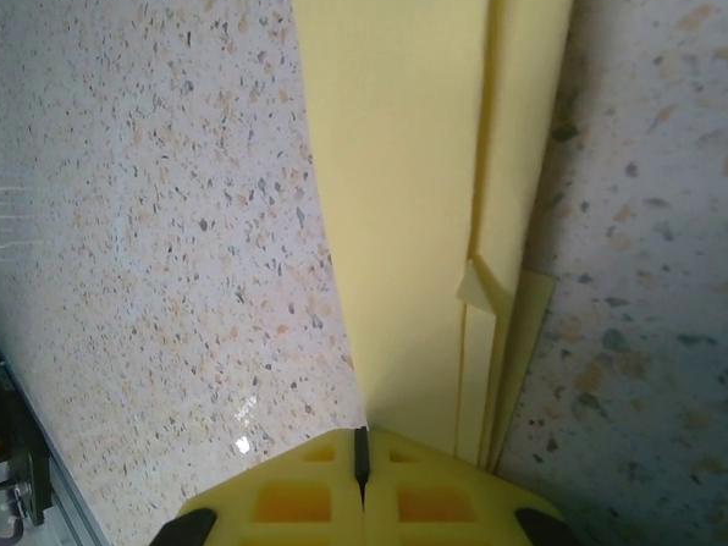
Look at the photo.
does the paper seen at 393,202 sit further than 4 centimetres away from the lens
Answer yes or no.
yes
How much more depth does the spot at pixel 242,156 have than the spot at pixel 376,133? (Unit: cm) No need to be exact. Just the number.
4
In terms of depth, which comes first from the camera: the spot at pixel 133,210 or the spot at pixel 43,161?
spot at pixel 133,210
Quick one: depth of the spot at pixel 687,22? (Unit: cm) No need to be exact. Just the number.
5
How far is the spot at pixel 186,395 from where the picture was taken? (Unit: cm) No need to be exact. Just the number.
15
